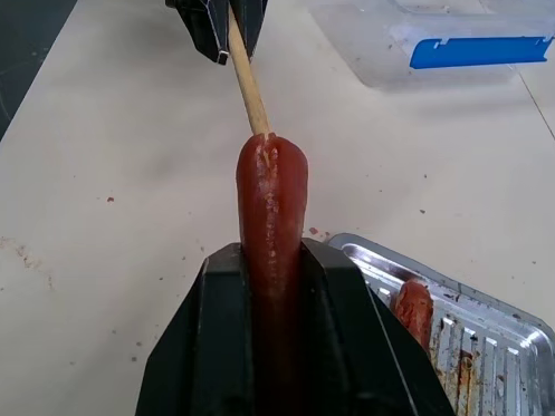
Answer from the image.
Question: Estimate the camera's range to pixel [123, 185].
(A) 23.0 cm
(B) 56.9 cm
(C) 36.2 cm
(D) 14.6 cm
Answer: (A) 23.0 cm

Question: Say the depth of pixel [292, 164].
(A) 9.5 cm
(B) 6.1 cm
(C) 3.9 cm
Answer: (A) 9.5 cm

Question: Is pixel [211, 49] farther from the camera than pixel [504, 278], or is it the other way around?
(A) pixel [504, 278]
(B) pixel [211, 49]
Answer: (A) pixel [504, 278]

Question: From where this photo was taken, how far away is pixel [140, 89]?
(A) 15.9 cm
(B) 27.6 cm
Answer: (B) 27.6 cm

